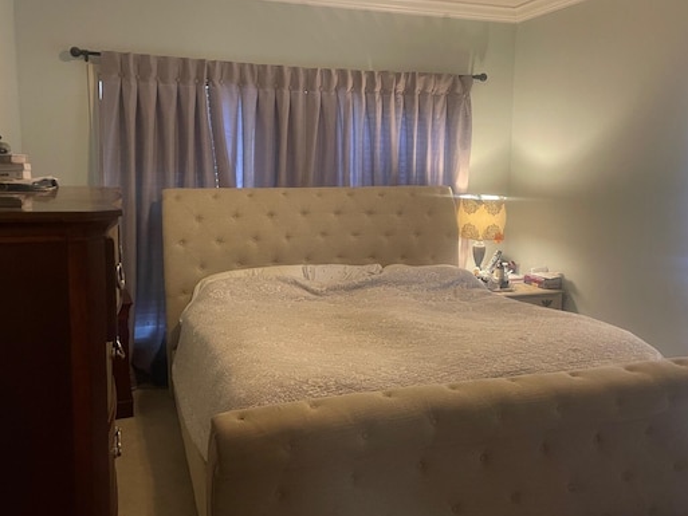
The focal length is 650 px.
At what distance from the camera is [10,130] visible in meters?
3.37

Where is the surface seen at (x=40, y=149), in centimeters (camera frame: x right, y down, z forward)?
(-172, -62, 372)

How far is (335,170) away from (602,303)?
1.86m

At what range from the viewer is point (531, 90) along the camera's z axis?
445cm

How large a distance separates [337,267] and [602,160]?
1722 millimetres

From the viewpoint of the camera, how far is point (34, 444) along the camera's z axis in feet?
4.07

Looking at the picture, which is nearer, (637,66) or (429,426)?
(429,426)

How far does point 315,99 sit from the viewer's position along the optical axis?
4.05 m

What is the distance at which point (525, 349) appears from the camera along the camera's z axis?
7.94ft

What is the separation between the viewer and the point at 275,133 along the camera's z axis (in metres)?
4.05

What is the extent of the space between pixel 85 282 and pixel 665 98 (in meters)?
3.24

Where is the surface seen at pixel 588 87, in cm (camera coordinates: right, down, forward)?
(151, -106, 393)

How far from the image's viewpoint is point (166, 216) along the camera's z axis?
3.70 m

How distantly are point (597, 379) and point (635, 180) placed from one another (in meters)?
1.94

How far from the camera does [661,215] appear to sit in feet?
11.4

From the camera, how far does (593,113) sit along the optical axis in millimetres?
3893

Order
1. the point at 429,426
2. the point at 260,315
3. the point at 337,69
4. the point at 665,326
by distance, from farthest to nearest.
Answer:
the point at 337,69
the point at 665,326
the point at 260,315
the point at 429,426

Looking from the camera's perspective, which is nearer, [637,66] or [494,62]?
[637,66]

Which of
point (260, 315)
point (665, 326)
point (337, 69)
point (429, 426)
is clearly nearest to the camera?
point (429, 426)

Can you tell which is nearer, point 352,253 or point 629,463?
point 629,463

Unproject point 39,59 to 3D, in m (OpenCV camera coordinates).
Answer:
(-1.70, -1.11, 3.64)

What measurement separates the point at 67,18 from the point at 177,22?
60 cm

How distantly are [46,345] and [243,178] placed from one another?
2.88 metres
